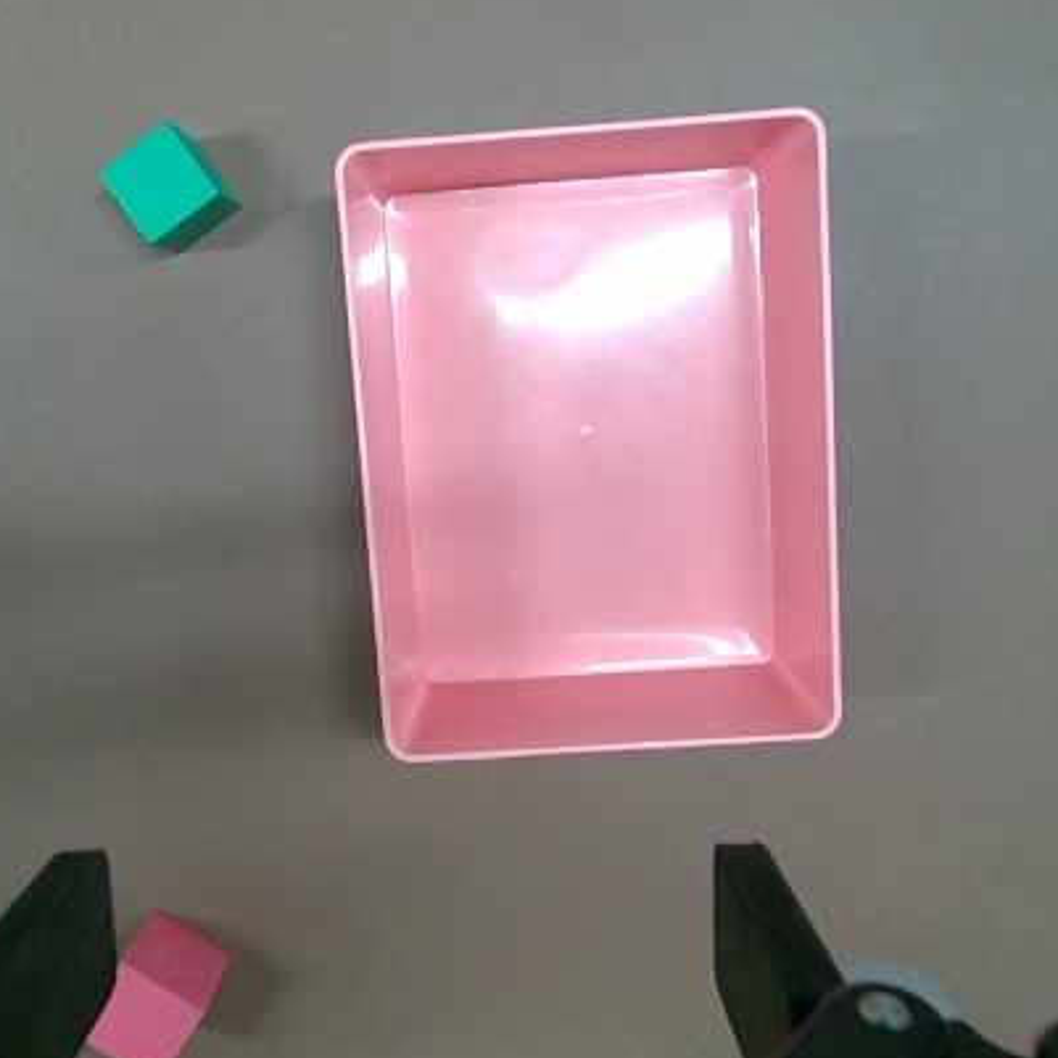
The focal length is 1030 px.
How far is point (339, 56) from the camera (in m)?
0.592
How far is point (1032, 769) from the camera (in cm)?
63.4
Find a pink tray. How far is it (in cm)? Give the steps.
Position in the image: (587, 724)
Opposite edges: (578, 129), (626, 747)
Size in the image = sqrt((626 - 578)**2 + (747 - 129)**2) = 620 px
Actual size ~ 32.6 cm
Depth = focal length * actual size / size in the image = 1030 * 32.6 / 620 = 54.2 cm
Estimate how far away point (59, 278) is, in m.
0.617
